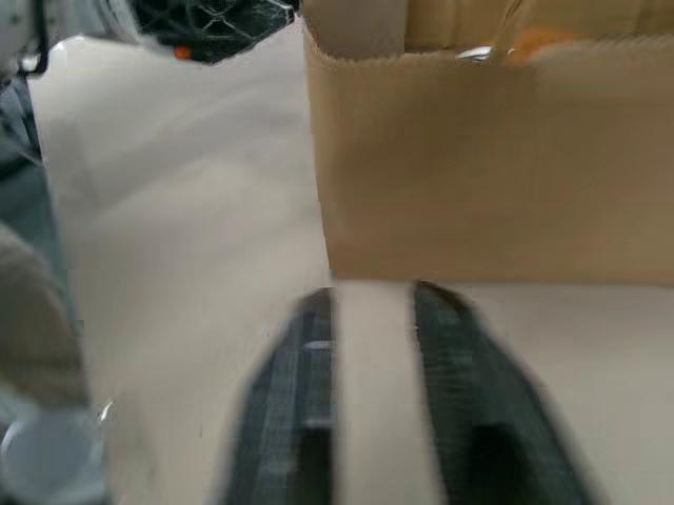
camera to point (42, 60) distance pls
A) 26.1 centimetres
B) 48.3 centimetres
A) 26.1 centimetres
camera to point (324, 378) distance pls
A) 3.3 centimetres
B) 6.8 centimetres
B) 6.8 centimetres
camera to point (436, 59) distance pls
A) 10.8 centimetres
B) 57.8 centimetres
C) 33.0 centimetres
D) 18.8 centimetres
A) 10.8 centimetres
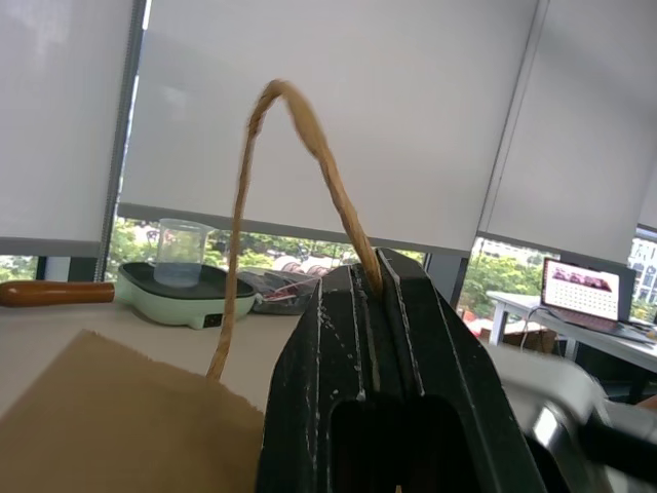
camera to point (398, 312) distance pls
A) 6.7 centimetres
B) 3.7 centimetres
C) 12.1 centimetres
A) 6.7 centimetres
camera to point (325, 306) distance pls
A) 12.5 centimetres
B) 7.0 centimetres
B) 7.0 centimetres
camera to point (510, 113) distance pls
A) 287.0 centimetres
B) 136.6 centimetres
B) 136.6 centimetres
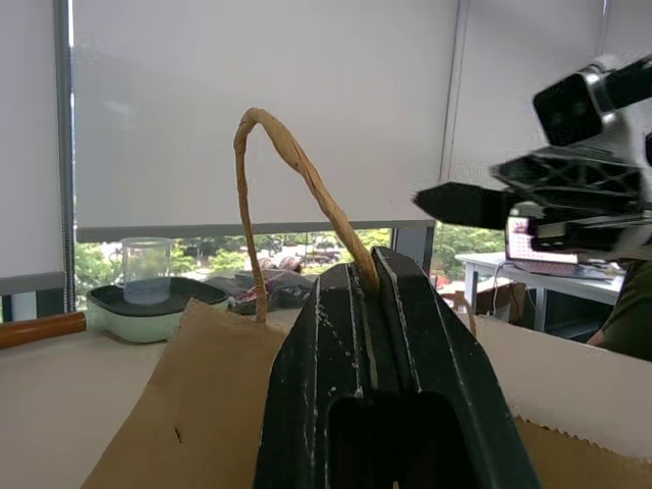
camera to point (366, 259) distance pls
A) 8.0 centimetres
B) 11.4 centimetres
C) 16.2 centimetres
A) 8.0 centimetres
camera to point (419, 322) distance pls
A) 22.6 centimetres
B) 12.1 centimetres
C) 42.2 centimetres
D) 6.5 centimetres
D) 6.5 centimetres
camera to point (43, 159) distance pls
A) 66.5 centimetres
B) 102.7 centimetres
A) 66.5 centimetres
